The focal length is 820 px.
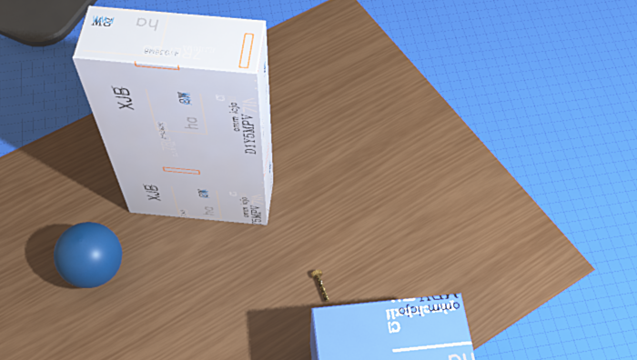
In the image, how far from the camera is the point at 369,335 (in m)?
0.461

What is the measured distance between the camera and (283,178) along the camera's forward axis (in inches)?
23.01

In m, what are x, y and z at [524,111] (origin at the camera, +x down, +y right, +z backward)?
(-0.052, 0.156, -0.621)

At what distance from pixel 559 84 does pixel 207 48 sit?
321 mm

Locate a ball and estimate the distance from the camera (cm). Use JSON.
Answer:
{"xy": [87, 255], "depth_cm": 50.7}

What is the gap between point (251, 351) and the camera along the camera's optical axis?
20.46 inches

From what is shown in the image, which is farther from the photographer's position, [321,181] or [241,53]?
[321,181]

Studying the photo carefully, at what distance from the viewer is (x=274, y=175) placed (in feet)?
1.921

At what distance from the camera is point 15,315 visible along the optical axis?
52.8 cm

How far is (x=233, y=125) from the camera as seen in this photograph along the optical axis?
0.462m

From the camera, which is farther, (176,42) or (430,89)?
(430,89)

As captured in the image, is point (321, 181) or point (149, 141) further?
point (321, 181)

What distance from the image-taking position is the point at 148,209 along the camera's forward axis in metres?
0.561

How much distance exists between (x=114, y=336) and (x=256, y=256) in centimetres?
10.5

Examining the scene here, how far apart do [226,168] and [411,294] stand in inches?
5.89

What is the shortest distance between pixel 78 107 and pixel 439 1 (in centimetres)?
30.1

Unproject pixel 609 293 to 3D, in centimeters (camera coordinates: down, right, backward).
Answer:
(7.5, 19.4, -54.7)

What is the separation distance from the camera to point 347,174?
1.928ft

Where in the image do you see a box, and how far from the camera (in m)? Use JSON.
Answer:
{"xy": [392, 351], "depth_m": 0.457}
